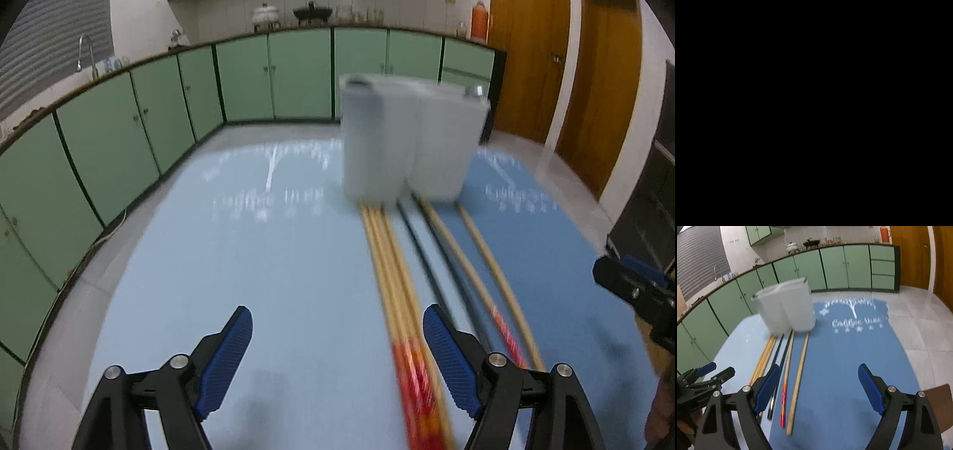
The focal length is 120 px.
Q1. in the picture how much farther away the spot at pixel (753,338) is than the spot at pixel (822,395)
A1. 16.8cm

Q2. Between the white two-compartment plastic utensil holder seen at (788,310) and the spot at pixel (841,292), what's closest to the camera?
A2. the white two-compartment plastic utensil holder seen at (788,310)

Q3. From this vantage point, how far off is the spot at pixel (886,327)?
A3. 24.8cm

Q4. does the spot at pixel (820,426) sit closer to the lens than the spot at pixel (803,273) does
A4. yes

